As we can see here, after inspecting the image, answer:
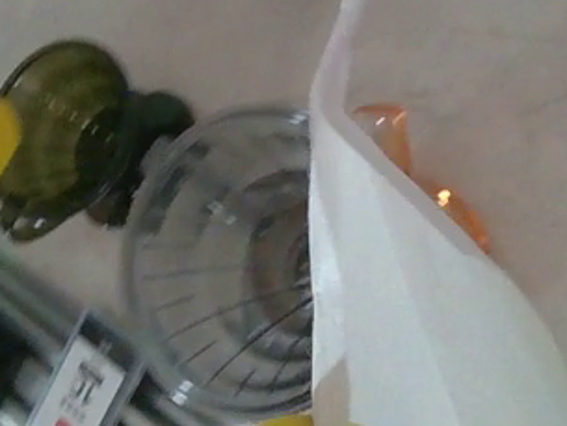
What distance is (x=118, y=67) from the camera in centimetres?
39.5

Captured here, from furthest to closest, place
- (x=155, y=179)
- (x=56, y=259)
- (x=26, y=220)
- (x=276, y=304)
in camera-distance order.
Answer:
(x=56, y=259) > (x=26, y=220) > (x=276, y=304) > (x=155, y=179)

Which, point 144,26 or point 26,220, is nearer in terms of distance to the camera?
point 26,220

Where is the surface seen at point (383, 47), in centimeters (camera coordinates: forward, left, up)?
(41.6, -5.8, 9.6)

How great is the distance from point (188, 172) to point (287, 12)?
21.4cm

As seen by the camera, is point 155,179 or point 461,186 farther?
point 461,186

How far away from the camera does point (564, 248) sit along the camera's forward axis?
1.164 ft

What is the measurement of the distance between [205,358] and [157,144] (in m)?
0.17

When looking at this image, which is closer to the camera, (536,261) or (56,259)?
(536,261)

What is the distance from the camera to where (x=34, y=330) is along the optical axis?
0.49m

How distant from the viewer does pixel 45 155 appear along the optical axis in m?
0.45

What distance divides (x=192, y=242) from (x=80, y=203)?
13.5 cm

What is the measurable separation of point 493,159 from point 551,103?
4.1 centimetres

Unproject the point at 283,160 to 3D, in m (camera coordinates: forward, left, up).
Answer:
(0.268, 0.000, 0.019)

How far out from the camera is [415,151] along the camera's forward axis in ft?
1.30

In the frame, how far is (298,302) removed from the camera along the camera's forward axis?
0.30m

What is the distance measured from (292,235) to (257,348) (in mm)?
47

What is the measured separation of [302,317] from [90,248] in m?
0.23

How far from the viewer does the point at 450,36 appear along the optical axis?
400 mm

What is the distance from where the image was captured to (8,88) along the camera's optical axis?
429 millimetres

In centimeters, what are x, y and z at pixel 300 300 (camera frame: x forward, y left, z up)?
(30.4, -0.7, -3.6)

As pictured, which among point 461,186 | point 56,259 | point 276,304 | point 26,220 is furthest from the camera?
point 56,259

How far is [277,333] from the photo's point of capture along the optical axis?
0.30m
